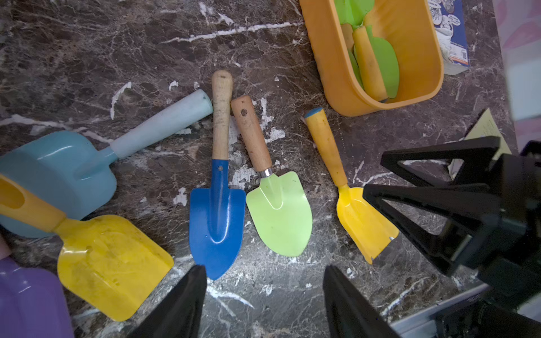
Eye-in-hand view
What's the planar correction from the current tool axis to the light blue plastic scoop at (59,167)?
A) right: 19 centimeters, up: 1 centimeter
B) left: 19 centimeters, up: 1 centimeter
B
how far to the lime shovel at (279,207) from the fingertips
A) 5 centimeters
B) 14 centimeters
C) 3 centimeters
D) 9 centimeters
B
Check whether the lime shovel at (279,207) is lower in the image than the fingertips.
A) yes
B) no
B
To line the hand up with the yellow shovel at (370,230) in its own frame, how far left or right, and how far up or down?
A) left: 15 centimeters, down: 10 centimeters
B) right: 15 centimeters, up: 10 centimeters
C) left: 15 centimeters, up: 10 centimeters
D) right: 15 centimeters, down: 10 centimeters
D
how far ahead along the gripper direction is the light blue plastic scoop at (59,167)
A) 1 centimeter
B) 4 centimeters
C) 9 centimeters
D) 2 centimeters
C
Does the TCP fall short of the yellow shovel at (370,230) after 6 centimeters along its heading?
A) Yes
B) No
A
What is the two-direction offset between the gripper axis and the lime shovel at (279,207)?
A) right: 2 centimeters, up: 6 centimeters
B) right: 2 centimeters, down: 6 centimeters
B
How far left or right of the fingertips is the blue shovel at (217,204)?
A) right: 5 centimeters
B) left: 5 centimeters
B
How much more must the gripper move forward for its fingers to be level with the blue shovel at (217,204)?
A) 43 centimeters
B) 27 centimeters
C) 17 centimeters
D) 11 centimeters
D
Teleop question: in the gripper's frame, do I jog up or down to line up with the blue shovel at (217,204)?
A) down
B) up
A
